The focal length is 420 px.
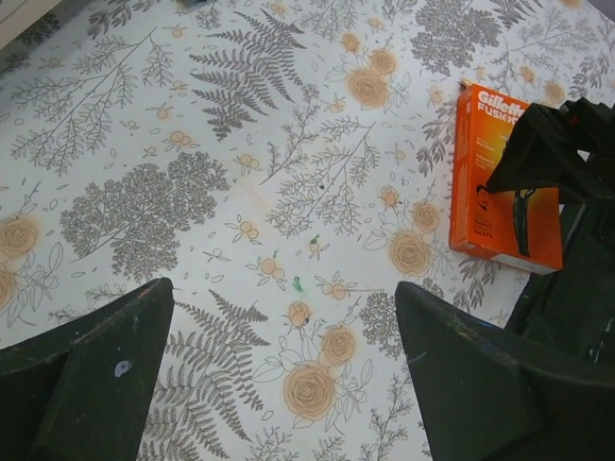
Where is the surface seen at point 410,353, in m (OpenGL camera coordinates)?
(0.033, -0.039, -0.134)

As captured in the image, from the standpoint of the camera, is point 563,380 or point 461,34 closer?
point 563,380

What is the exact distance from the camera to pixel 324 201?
363 mm

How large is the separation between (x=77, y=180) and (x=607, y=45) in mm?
654

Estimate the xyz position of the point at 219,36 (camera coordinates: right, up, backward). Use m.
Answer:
(-0.083, 0.182, -0.389)

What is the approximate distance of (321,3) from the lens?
44.0 cm

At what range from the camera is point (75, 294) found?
28.1cm

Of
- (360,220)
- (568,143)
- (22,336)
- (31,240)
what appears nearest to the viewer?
(22,336)

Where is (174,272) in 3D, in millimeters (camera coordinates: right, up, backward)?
(-99, -31, -306)

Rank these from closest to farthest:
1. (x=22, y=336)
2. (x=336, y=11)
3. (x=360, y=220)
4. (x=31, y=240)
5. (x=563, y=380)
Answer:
(x=563, y=380)
(x=22, y=336)
(x=31, y=240)
(x=360, y=220)
(x=336, y=11)

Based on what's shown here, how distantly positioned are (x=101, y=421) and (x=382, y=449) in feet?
0.88

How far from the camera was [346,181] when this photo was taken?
0.38m

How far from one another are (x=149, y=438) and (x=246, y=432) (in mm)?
65

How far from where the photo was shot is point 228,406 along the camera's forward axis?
0.942ft

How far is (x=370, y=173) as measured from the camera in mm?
387

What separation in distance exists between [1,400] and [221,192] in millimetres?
286

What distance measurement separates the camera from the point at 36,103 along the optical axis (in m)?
0.32

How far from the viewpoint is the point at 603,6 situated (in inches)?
23.29

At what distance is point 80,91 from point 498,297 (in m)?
0.40

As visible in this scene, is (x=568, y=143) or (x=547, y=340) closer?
(x=568, y=143)

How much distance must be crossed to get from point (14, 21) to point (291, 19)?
0.808 feet

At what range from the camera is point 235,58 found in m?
0.39
